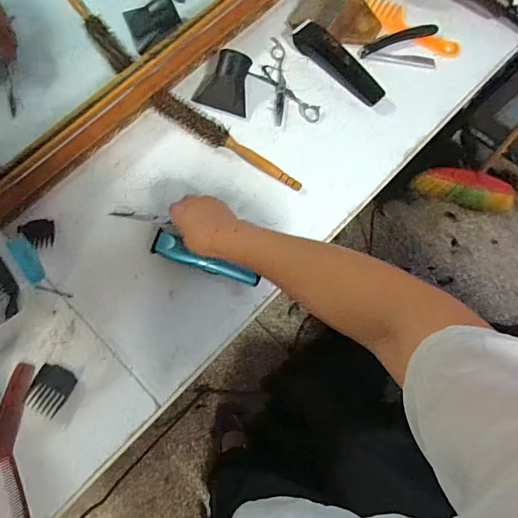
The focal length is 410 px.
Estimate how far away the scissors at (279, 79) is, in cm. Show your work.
Opposite edges: (269, 39), (319, 120)
Real span parallel to the image plane: about 15.1 cm
Span in pixels = sqrt((319 - 269)^2 + (120 - 39)^2) = 95 px
Distance from the camera = focal length * real span / span in pixels = 410 * 15.1 / 95 = 65.2 cm
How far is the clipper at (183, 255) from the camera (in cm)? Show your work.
Opposite edges: (154, 239), (258, 284)
Real span parallel to the image plane: about 15.3 cm
Span in pixels = sqrt((258 - 154)^2 + (284 - 239)^2) = 113 px
Distance from the camera = focal length * real span / span in pixels = 410 * 15.3 / 113 = 55.5 cm
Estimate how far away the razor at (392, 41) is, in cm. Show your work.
Opposite edges: (358, 52), (433, 61)
Real span parallel to the image plane: about 12.2 cm
Span in pixels = sqrt((433 - 358)^2 + (61 - 52)^2) = 76 px
Distance from the camera = focal length * real span / span in pixels = 410 * 12.2 / 76 = 65.8 cm
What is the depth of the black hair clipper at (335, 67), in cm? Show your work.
Opposite edges: (296, 27), (383, 97)
Real span parallel to the image plane: about 17.3 cm
Span in pixels = sqrt((383 - 296)^2 + (97 - 27)^2) = 112 px
Distance from the camera = focal length * real span / span in pixels = 410 * 17.3 / 112 = 63.3 cm
